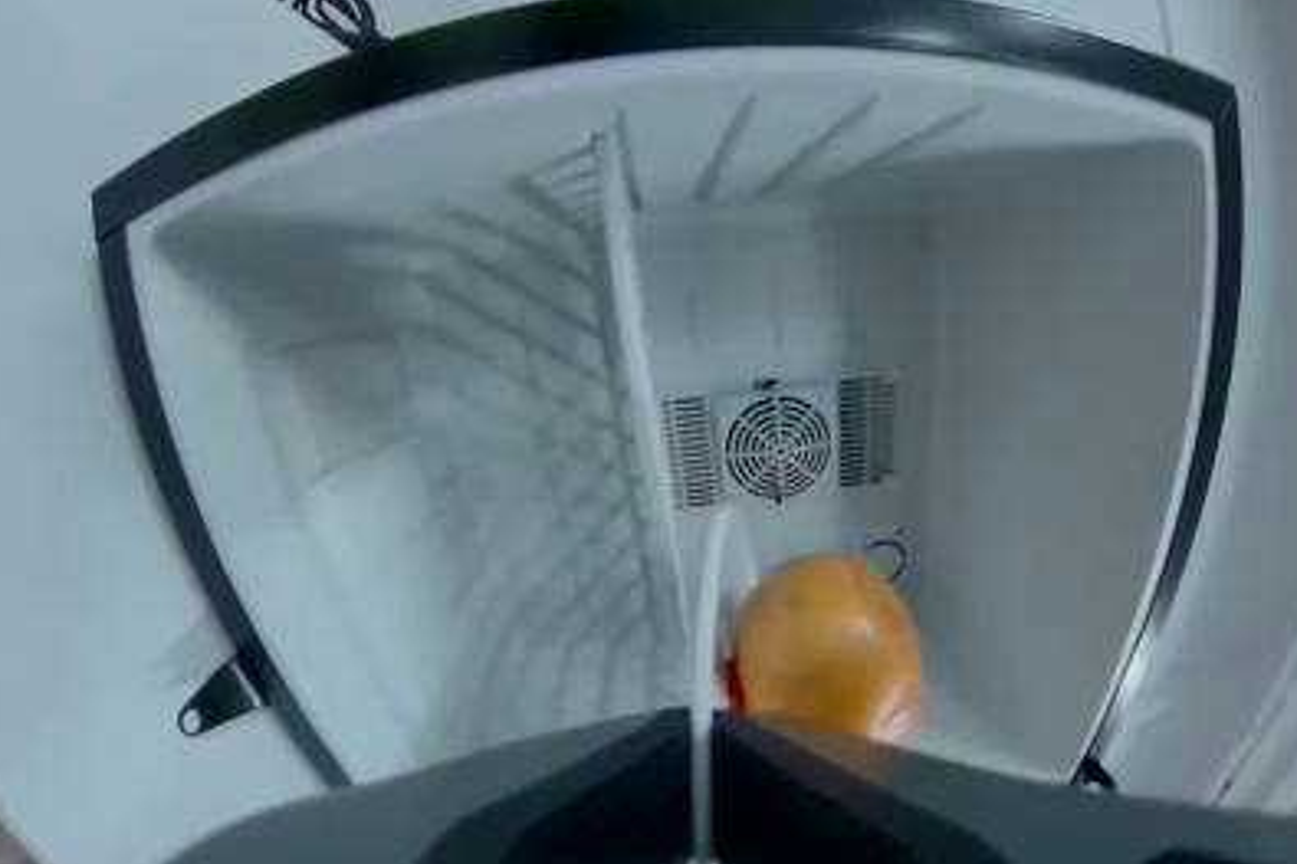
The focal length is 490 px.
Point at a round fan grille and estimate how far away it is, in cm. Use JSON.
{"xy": [779, 445], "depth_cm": 36.3}
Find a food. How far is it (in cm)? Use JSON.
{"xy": [829, 648], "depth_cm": 14.3}
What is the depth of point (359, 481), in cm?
24.2
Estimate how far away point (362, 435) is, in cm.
25.0
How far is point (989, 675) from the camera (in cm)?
32.0
